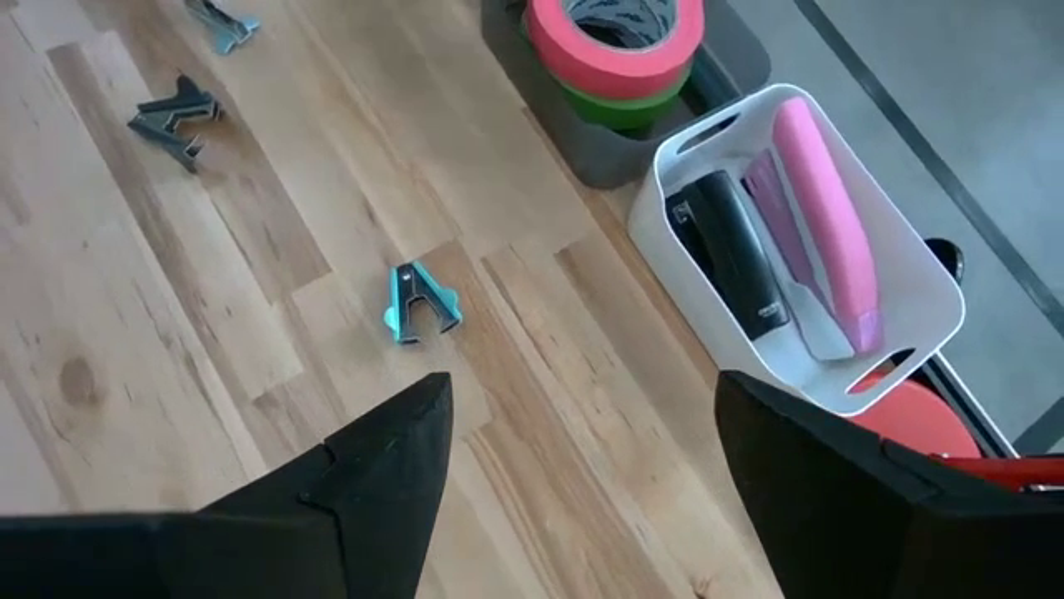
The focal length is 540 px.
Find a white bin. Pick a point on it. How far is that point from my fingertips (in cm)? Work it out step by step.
Where the fingertips would meet: at (593, 392), depth ≈ 10.9 cm
White bin: at (906, 297), depth ≈ 36.1 cm
Ahead = object depth − fingertip depth = 36.1 − 10.9 = 25.2 cm
Right of the fingertips ≈ 23.7 cm
Down from the fingertips ≈ -2.1 cm
Distance = √(ahead² + right² + down²) = √(25.2² + 23.7² + (-2.1)²) = 34.7 cm
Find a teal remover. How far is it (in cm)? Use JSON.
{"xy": [418, 303], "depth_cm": 35.5}
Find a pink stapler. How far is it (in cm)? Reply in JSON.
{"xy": [823, 207], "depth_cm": 34.7}
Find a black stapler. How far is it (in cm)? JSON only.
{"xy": [730, 250], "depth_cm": 36.3}
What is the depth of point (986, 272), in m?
1.527
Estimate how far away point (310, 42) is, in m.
0.397
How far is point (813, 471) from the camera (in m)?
0.075
